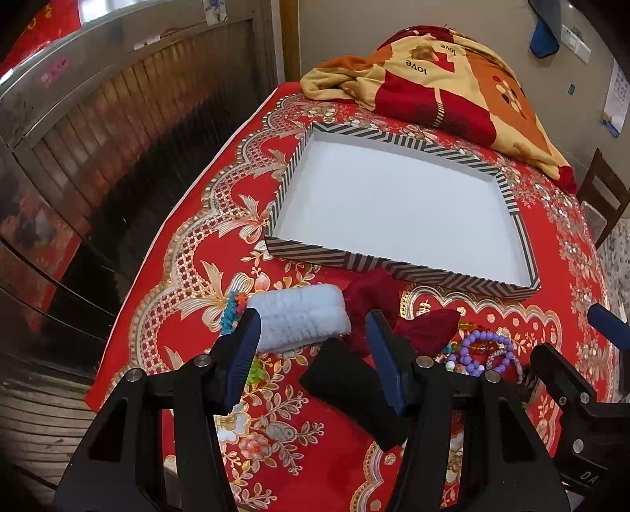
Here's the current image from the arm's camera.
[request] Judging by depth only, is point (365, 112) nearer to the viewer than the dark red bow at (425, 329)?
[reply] No
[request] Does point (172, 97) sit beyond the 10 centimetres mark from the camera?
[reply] Yes
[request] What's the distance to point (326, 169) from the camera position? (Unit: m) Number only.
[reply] 0.325
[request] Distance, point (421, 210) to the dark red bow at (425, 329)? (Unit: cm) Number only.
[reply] 16.5
